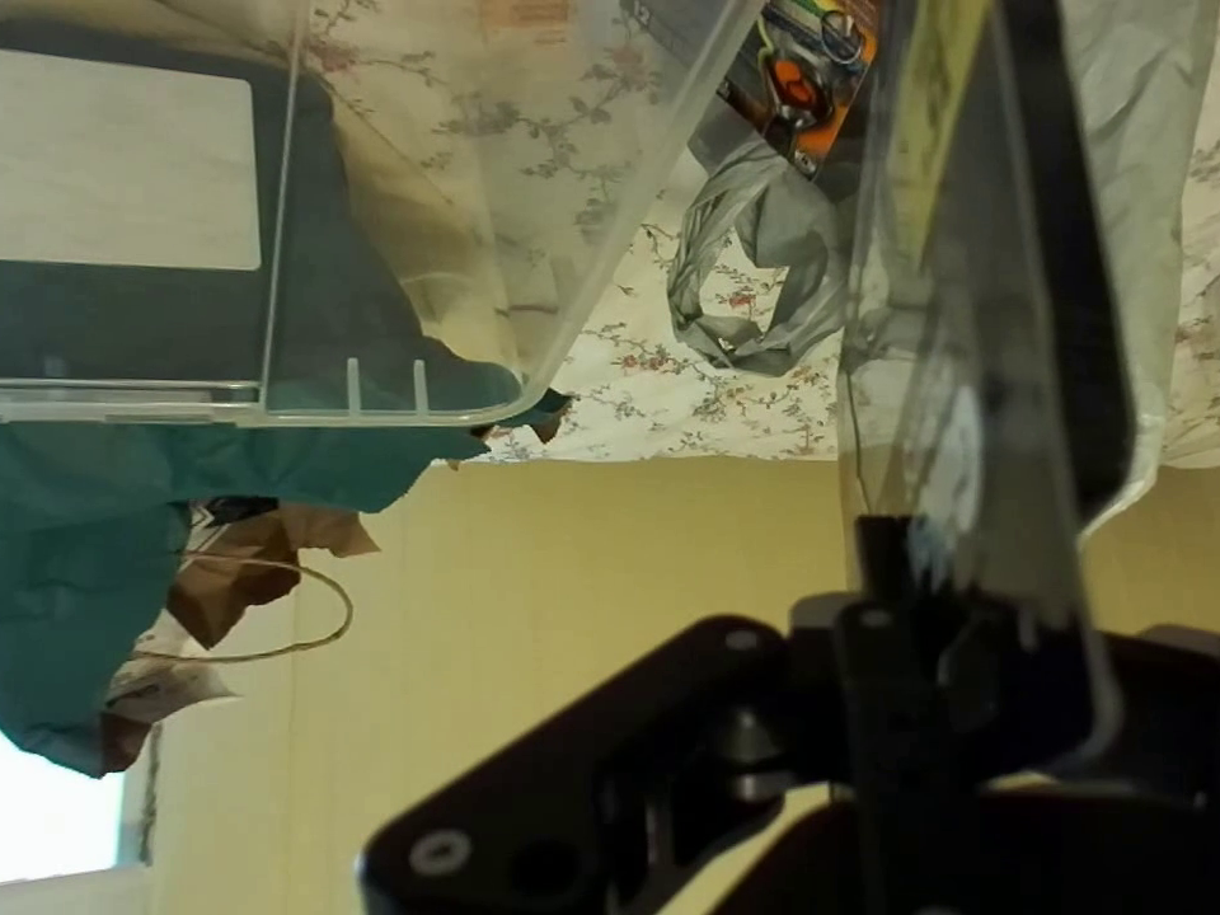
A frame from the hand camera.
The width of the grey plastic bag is 4.2 inches.
